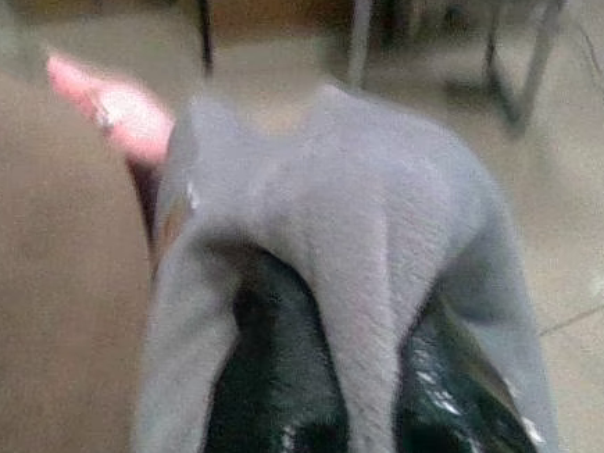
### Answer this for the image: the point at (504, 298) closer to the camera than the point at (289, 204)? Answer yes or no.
no

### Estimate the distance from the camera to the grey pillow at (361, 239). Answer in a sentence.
The grey pillow at (361, 239) is at a depth of 0.067 metres.

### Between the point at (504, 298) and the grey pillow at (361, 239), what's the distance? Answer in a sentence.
In the real scene, the point at (504, 298) and the grey pillow at (361, 239) are separated by 0.051 metres, point to point.

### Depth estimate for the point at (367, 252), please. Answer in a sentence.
The point at (367, 252) lies at roughly 0.066 metres from the camera.

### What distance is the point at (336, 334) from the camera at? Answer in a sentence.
Measured from the camera, the point at (336, 334) is 0.063 metres away.

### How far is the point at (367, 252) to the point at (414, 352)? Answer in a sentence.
The vector from the point at (367, 252) to the point at (414, 352) has a length of 0.012 metres.

